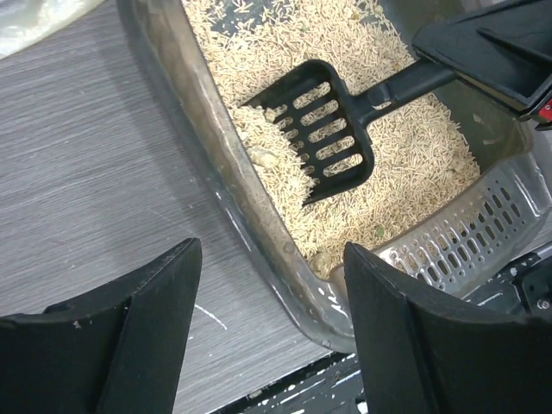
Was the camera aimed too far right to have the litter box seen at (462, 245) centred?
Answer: no
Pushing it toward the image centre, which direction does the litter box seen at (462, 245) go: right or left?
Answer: left
